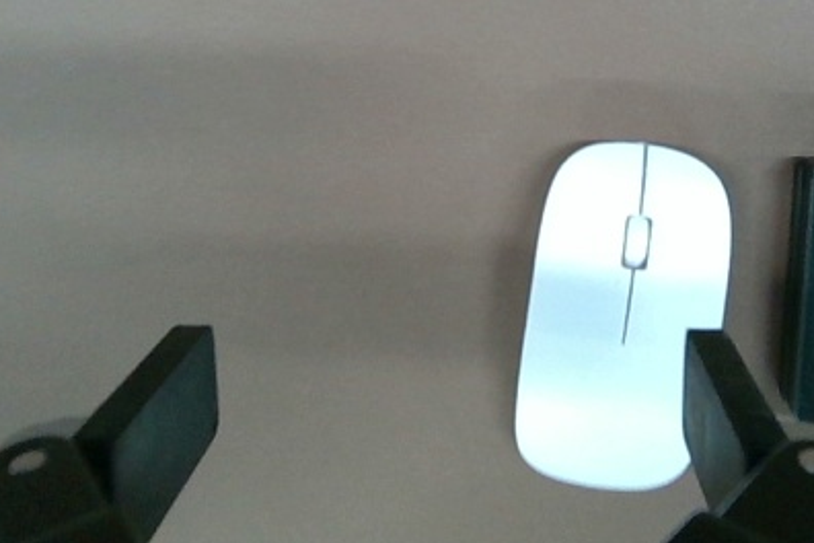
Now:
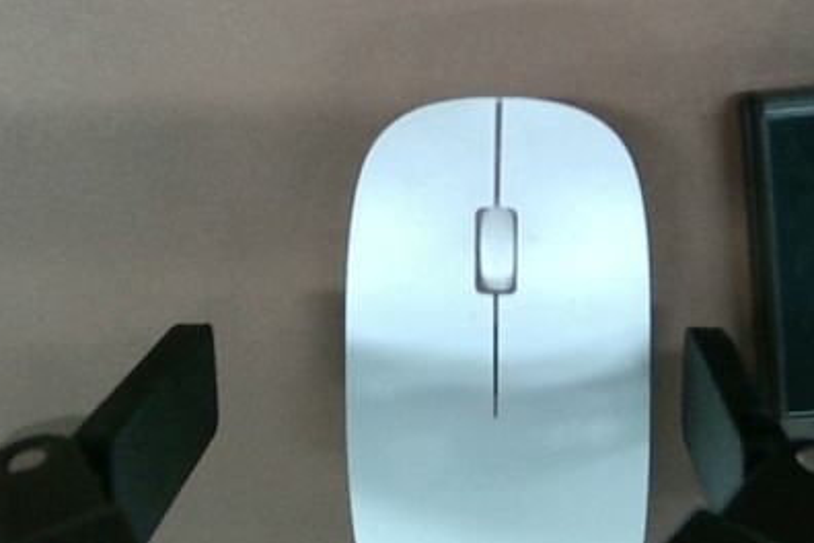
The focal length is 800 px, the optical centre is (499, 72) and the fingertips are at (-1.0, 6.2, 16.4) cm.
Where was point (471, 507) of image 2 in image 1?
[599, 396]
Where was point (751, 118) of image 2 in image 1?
[803, 176]
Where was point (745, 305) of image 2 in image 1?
[777, 306]
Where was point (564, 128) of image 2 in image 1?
[688, 170]
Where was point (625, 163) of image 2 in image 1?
[723, 198]
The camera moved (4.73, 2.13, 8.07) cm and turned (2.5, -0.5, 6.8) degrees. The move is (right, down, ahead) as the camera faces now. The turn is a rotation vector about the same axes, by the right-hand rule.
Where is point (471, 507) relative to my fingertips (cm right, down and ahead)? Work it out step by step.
Same point in image 1: (599, 396)
Lens distortion: small
With the camera's turn undone = (599, 396) rotated by (-2.5, 0.5, -6.8) degrees = (649, 423)
Disparity in x = 649 - 471 = 178 px
Pixels from centre = 649 - 499 = 150 px
Depth = (focal length * move right - pixels from centre * move ahead) / disparity = (800 * 4.73 - 150 * 8.07) / 178 = (3784 - 1210.5) / 178 = 2573.5 / 178 = 14.5 cm
Right of the camera = (x - centre x) * depth / focal length = (471 - 499) * 14.5 / 800 = -0.5 cm
Down from the camera = (y - centre y) * depth / focal length = (507 - 72) * 14.5 / 800 = 7.9 cm
From the fingertips = (right, down, depth) - fingertips = (-0.5, 7.9, 14.5) - (-1.0, 6.2, 16.4) = (0.5, 1.7, -1.9) cm
Between the fingers? maybe
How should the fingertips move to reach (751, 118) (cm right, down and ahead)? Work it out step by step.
Same point in image 1: (803, 176)
Lens distortion: small
With the camera's turn undone = (803, 176) rotated by (-2.5, 0.5, -6.8) degrees = (825, 174)
Disparity in x = 825 - 751 = 74 px
Pixels from centre = 825 - 499 = 326 px
Depth = (focal length * move right - pixels from centre * move ahead) / disparity = (800 * 4.73 - 326 * 8.07) / 74 = (3784 - 2630.82) / 74 = 1153.18 / 74 = 15.6 cm
Right of the camera = (x - centre x) * depth / focal length = (751 - 499) * 15.6 / 800 = 4.9 cm
Down from the camera = (y - centre y) * depth / focal length = (118 - 72) * 15.6 / 800 = 0.9 cm
From the fingertips = (right, down, depth) - fingertips = (4.9, 0.9, 15.6) - (-1.0, 6.2, 16.4) = (5.9, -5.3, -0.8) cm
Between the fingers? no
